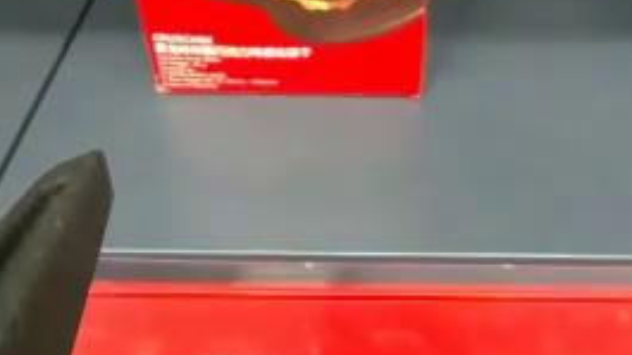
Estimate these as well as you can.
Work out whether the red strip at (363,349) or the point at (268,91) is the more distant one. The point at (268,91).
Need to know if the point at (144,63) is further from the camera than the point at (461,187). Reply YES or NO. YES.
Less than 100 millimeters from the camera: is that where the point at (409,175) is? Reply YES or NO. NO.
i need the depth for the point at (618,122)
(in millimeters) About 272 millimeters.
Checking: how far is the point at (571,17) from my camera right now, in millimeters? About 329 millimeters.
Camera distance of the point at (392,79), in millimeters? About 283 millimeters.
